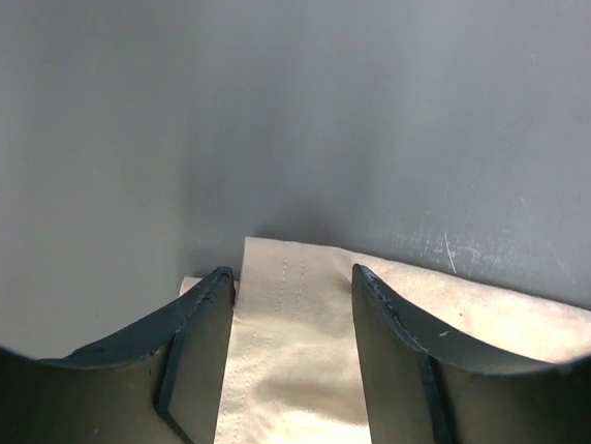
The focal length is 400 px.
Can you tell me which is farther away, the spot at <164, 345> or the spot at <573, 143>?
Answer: spot at <573, 143>
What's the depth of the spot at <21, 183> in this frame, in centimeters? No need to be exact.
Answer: 16
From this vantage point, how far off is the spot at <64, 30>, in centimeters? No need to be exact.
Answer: 15
